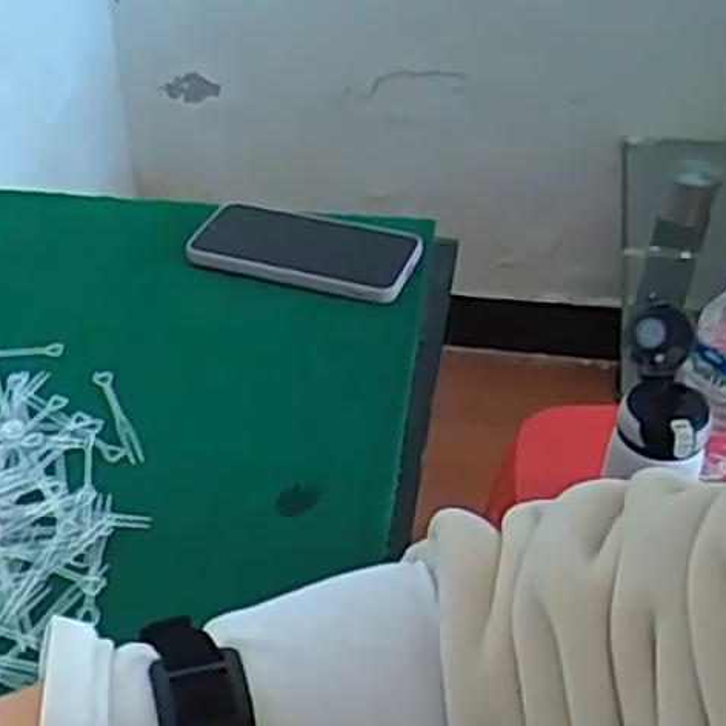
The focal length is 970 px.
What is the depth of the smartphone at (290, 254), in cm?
70.3
